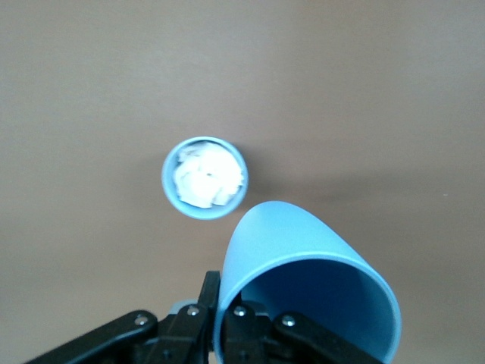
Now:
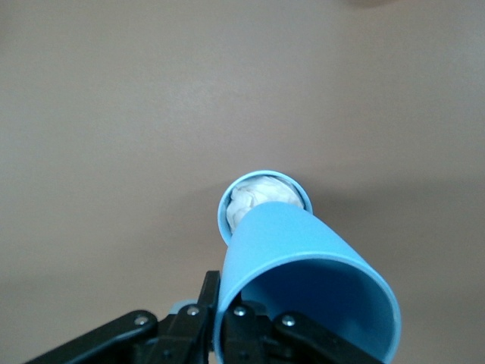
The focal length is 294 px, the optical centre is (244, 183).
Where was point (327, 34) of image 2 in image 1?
[281, 14]
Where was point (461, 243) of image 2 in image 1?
[390, 215]
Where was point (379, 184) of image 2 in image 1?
[321, 159]
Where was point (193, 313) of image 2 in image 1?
on the gripper
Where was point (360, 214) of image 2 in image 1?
[302, 185]
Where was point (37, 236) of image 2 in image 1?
[1, 192]
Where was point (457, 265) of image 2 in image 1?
[384, 235]
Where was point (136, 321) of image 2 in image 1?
on the gripper
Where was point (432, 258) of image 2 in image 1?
[364, 227]
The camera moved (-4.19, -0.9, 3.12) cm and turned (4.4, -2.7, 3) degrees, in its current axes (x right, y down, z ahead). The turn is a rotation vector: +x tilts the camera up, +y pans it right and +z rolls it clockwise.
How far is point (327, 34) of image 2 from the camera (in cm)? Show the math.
Match in image 1: (281, 14)
Lens distortion: small
With the camera's turn undone = (281, 14) rotated by (-4.4, 2.7, -3) degrees = (285, 40)
Disparity in x = 285 − 327 = -42 px
Pixels from centre = 285 − 244 = 41 px
Depth = (focal length × move right − pixels from centre × move ahead) / disparity = (294 × (-4.19) − 41 × 3.12) / (-42) = (-1231.86 − 127.92) / (-42) = -1359.78 / (-42) = 32.4 cm
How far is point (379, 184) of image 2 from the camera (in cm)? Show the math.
Match in image 1: (321, 159)
Lens distortion: small
With the camera's turn undone = (321, 159) rotated by (-4.4, 2.7, -3) degrees = (335, 177)
Disparity in x = 335 − 379 = -44 px
Pixels from centre = 335 − 244 = 91 px
Depth = (focal length × move right − pixels from centre × move ahead) / disparity = (294 × (-4.19) − 91 × 3.12) / (-44) = (-1231.86 − 283.92) / (-44) = -1515.78 / (-44) = 34.4 cm
